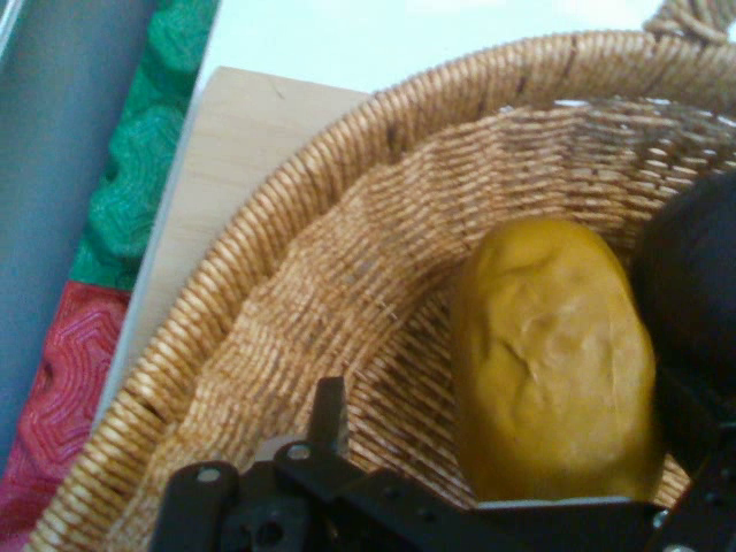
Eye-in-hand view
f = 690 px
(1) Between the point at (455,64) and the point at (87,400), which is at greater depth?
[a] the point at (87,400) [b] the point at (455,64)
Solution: [a]
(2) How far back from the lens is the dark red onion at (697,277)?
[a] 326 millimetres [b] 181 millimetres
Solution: [b]
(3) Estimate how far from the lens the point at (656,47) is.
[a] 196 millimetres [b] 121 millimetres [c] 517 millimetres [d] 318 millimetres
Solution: [a]
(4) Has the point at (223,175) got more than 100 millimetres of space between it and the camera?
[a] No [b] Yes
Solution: [b]
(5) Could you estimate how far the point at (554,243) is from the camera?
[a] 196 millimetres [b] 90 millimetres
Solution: [a]
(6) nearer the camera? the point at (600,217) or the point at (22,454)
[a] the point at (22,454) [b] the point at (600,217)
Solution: [b]
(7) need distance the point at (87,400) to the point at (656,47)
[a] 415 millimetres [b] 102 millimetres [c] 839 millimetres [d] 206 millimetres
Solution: [a]
